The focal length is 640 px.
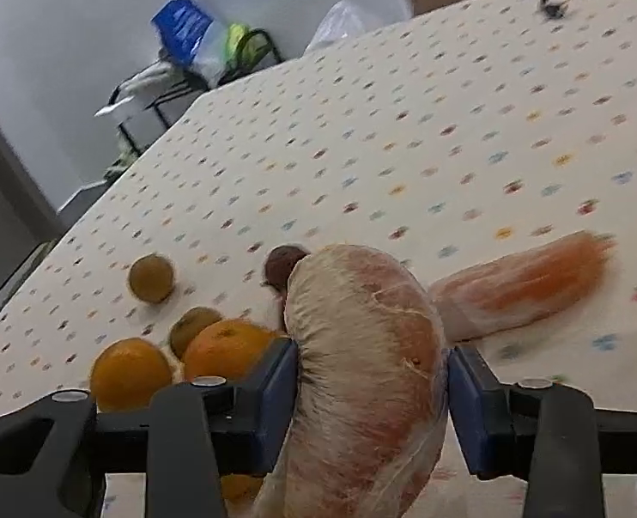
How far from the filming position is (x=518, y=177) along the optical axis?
11.24 inches

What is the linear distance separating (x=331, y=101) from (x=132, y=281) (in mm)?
209

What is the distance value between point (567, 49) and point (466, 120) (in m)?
0.087

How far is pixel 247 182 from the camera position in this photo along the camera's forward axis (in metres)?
0.424

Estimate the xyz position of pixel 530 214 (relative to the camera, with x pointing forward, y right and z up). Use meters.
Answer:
(0.260, 0.089, 0.018)

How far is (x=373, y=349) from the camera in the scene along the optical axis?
12.6 cm

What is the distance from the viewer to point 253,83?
23.88 inches

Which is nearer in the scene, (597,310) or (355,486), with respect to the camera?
(355,486)

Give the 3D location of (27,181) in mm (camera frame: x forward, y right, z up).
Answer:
(2692, -1325, 324)

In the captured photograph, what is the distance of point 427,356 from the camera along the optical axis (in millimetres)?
126

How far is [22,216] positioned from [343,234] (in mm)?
2832

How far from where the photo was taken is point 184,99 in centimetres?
220.6

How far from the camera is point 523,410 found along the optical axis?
97 millimetres

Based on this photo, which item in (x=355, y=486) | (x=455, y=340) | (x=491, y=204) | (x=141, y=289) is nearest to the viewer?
(x=355, y=486)

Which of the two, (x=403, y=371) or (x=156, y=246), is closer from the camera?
(x=403, y=371)

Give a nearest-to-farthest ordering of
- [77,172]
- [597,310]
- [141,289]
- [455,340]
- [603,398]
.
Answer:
[603,398] < [597,310] < [455,340] < [141,289] < [77,172]

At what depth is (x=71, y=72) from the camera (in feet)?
7.831

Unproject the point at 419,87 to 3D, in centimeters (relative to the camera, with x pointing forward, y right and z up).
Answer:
(41.4, 6.7, 11.4)

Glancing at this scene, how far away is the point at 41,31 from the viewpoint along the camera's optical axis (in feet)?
7.540

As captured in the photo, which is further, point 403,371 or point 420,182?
point 420,182

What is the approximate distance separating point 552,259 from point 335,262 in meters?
0.099

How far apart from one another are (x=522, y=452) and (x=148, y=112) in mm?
2372

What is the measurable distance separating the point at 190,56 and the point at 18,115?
125.7 centimetres
